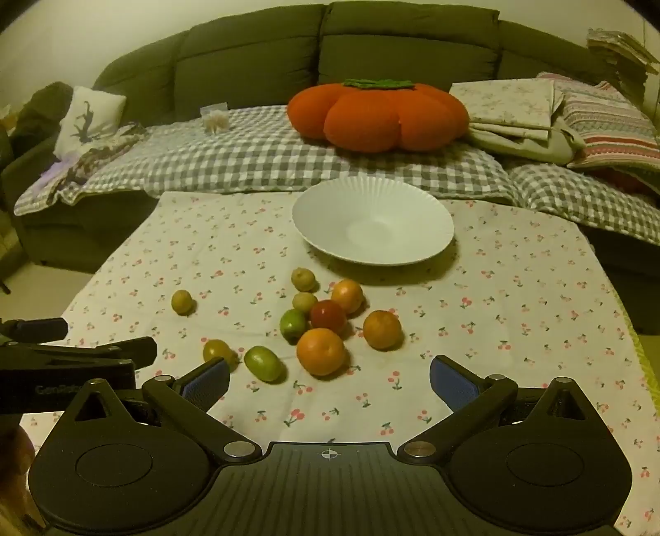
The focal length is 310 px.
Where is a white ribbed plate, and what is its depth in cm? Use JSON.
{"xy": [365, 220], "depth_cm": 42.8}
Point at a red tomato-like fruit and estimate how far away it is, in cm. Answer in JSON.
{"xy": [328, 315], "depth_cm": 27.7}
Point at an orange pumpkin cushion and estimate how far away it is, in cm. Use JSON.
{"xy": [416, 118], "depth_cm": 43.3}
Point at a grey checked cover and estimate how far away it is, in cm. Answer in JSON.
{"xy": [262, 155], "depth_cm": 51.4}
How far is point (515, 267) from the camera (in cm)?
35.4
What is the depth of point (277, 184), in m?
0.501
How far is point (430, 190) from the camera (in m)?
0.461
